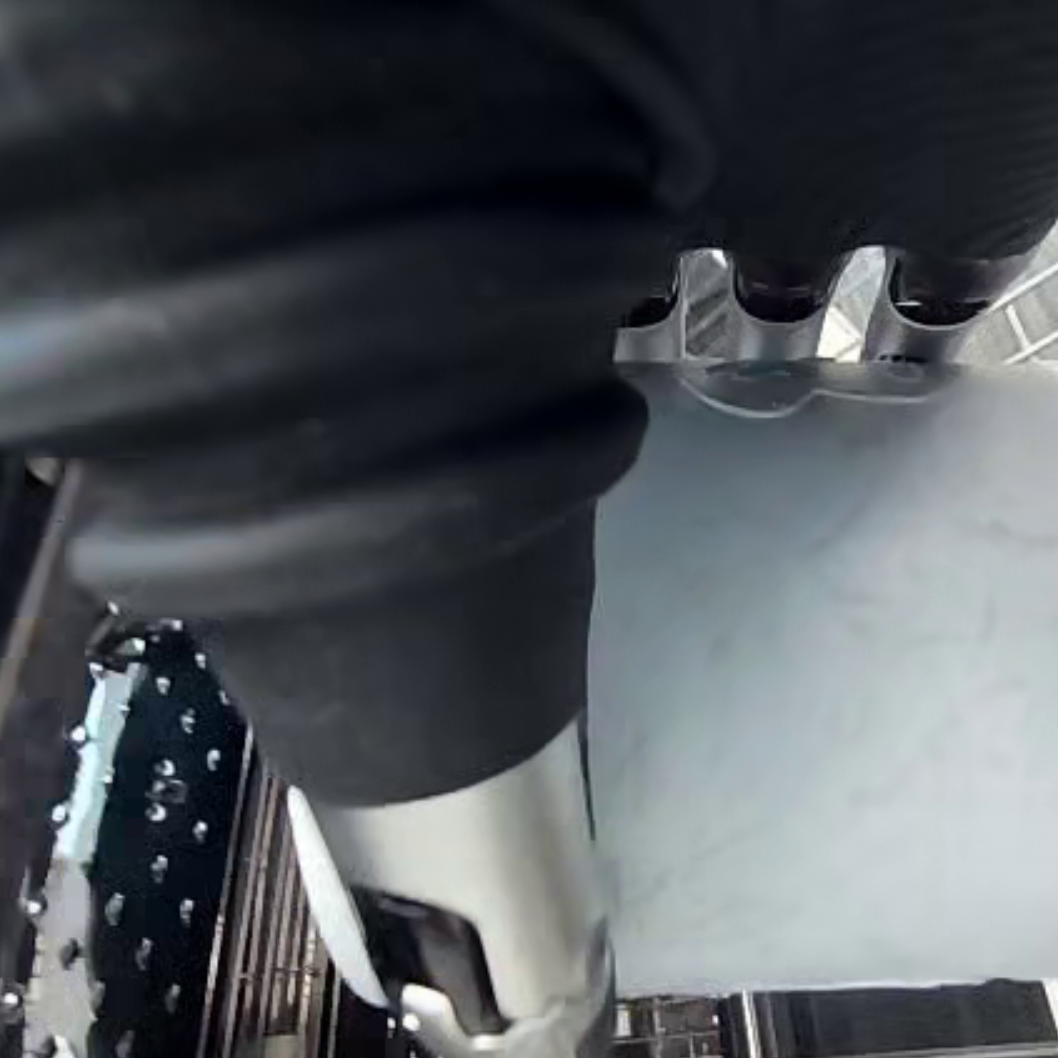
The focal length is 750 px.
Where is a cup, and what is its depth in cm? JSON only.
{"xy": [1001, 676], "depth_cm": 8.5}
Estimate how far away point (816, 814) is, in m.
0.085
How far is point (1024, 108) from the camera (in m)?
0.066
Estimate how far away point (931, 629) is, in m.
0.085
